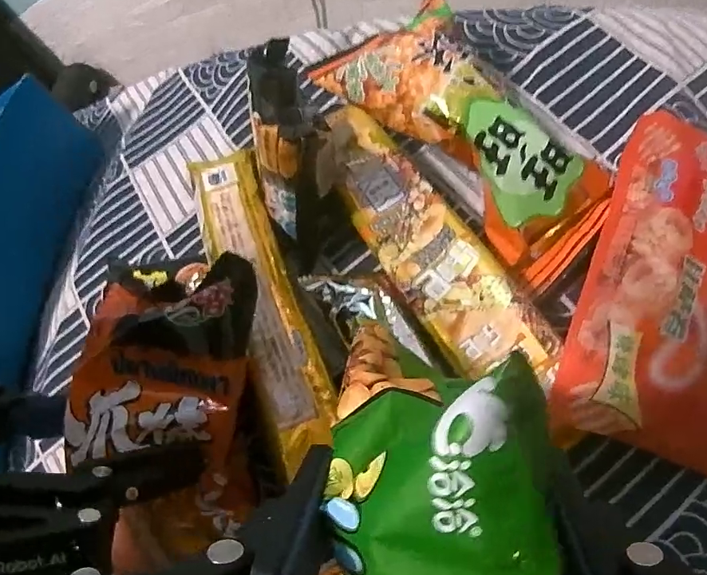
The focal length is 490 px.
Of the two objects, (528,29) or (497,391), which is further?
(528,29)

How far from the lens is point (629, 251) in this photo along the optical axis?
16.9 cm

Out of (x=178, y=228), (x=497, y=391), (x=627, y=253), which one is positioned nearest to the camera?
(x=497, y=391)

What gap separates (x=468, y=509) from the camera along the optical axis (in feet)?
0.260

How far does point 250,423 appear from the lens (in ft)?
0.653

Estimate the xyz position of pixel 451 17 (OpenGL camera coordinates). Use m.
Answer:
(0.042, 0.134, -0.214)

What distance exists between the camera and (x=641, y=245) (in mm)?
167

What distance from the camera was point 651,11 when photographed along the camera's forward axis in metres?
0.235

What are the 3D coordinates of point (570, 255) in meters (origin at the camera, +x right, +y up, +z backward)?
(0.095, 0.015, -0.202)

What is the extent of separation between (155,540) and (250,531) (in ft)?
0.353

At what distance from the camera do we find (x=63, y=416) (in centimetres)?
19.0

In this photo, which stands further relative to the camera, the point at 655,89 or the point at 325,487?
the point at 655,89

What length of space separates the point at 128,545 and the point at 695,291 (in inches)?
9.51

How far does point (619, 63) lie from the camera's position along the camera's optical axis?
9.27 inches

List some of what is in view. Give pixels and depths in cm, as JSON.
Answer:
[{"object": "red bag", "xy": [680, 299], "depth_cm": 15.6}, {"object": "green bag", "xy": [448, 507], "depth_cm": 8.1}]

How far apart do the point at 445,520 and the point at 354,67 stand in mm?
206

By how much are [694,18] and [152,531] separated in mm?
398

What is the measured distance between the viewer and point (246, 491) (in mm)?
190
